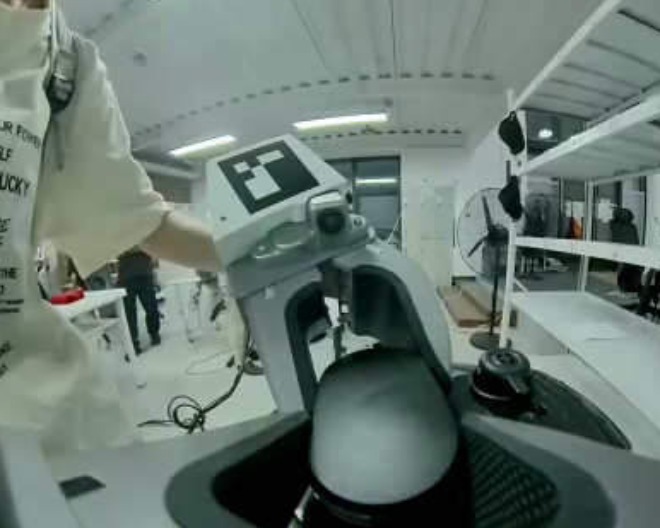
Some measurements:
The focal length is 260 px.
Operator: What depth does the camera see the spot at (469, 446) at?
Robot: Close to 0.064 m.
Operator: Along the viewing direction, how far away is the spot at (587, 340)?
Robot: The depth is 0.667 m.
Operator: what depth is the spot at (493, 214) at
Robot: Its depth is about 2.036 m.
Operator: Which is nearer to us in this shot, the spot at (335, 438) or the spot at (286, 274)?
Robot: I'd say the spot at (335, 438).
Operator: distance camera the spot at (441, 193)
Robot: Around 4.151 m.
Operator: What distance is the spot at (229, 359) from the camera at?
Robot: 2.360 m.
